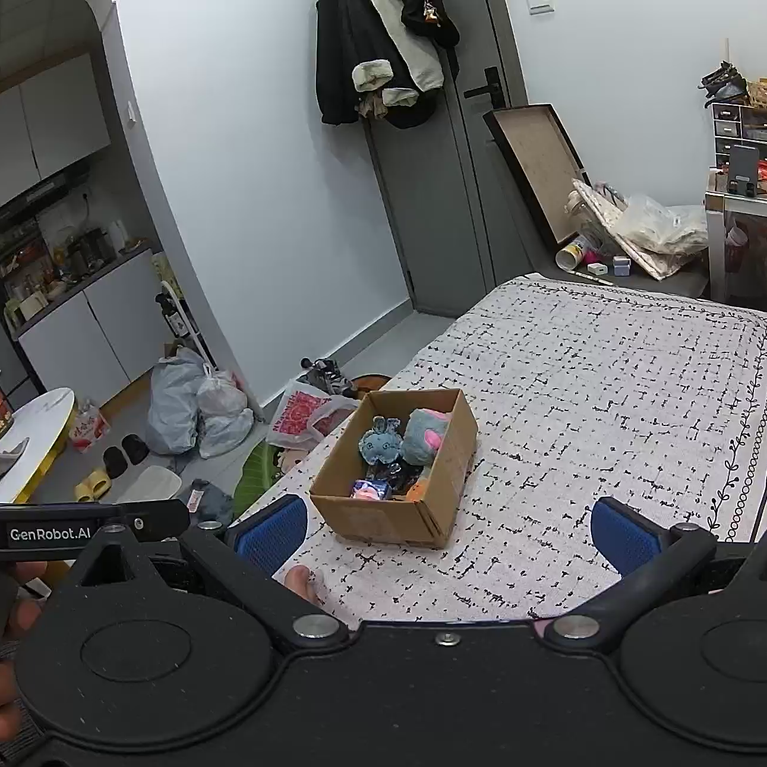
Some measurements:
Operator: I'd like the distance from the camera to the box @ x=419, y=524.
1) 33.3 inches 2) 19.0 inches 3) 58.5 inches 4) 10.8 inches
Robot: 2
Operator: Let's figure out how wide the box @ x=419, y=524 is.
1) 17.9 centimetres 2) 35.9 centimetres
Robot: 1
